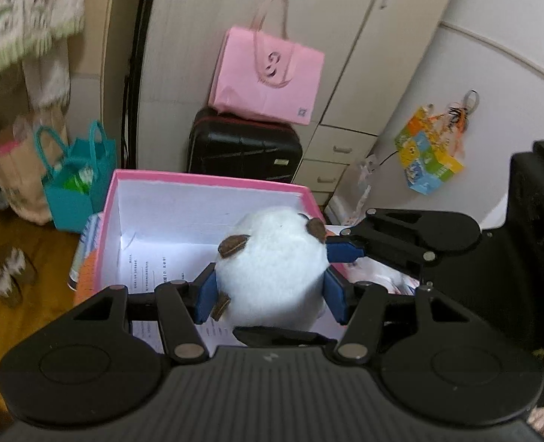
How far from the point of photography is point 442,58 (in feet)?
2.772

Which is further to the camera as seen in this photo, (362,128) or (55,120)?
(362,128)

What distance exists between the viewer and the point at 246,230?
15.0cm

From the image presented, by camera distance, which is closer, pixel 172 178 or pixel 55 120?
pixel 172 178

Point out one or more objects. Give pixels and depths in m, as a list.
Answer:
- white plush toy (273, 270): 0.136 m
- pink box (206, 183): 0.269 m

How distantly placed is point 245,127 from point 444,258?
774 millimetres

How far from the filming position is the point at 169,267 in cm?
30.2

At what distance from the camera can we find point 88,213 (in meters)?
0.709

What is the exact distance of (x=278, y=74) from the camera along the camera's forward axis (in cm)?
76.5

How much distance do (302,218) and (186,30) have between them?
2.693 feet

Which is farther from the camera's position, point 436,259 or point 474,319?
point 436,259

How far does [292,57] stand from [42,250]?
1.162 metres

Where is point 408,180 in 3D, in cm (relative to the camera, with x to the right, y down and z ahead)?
(48.9, -14.1, 90.9)

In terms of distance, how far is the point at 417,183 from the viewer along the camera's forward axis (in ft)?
2.902

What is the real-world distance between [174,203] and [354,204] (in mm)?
1140

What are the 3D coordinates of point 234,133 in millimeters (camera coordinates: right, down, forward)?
(-110, -259, 801)

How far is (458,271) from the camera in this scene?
0.128 m

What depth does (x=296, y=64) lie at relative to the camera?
766mm
